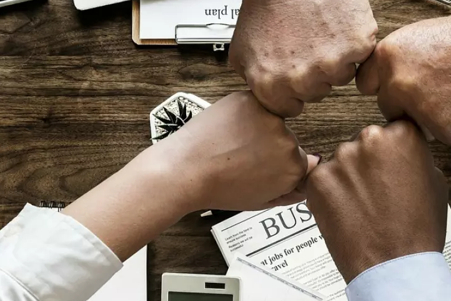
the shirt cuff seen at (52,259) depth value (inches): 39
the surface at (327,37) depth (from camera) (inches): 42
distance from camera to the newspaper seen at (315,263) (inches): 46
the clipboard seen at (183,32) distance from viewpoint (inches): 47
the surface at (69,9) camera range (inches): 48
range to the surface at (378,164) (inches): 41
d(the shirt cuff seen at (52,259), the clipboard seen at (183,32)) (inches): 13
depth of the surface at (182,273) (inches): 46
